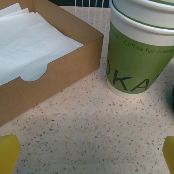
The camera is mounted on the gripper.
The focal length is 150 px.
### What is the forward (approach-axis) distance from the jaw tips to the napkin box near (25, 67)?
About 130 millimeters

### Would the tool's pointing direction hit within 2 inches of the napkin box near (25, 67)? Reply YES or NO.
NO

